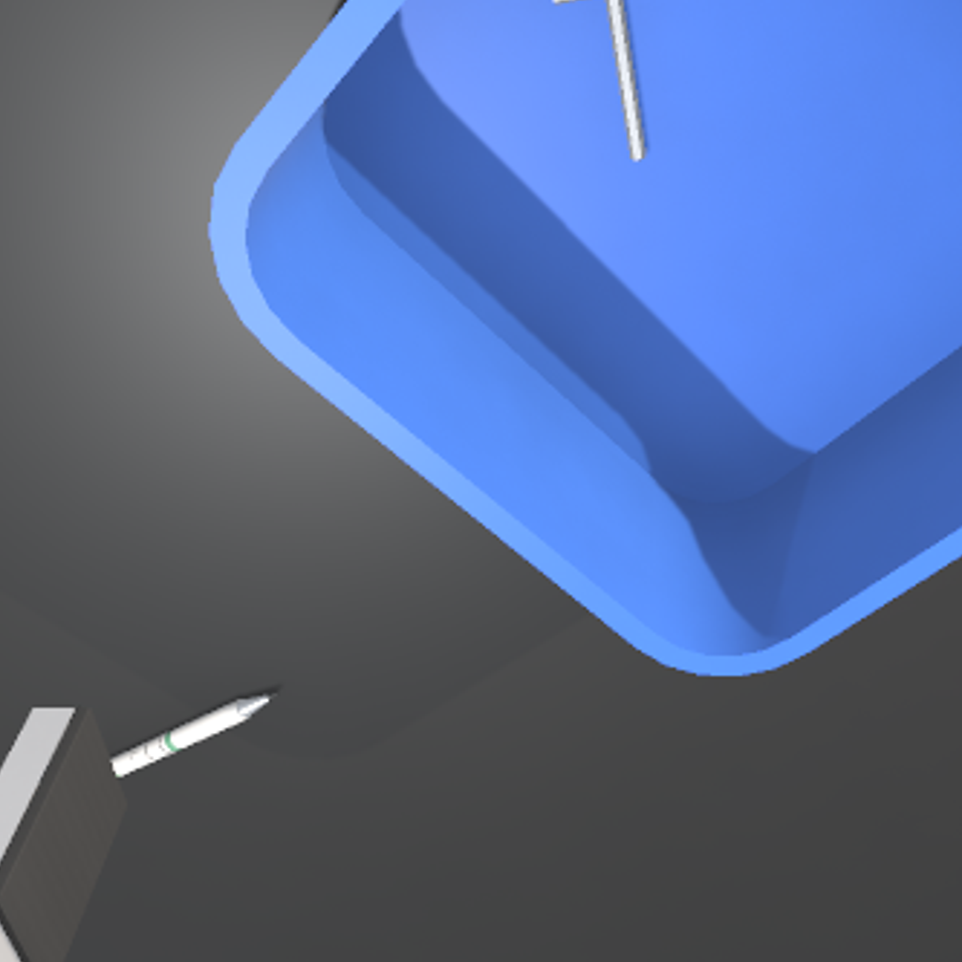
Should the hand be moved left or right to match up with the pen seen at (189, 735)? left
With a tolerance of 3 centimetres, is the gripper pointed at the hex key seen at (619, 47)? yes
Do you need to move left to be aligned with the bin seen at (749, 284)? no
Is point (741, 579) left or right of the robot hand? right
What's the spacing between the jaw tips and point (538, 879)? ~43.8 centimetres
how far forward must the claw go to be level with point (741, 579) ~20.3 centimetres
